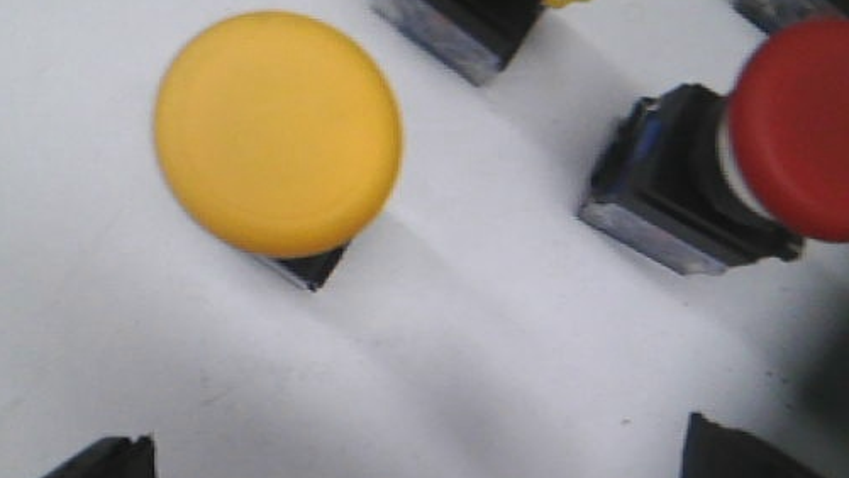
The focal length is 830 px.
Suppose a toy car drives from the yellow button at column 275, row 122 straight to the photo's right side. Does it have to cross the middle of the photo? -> Yes
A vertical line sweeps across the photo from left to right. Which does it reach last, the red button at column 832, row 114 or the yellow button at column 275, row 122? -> The red button
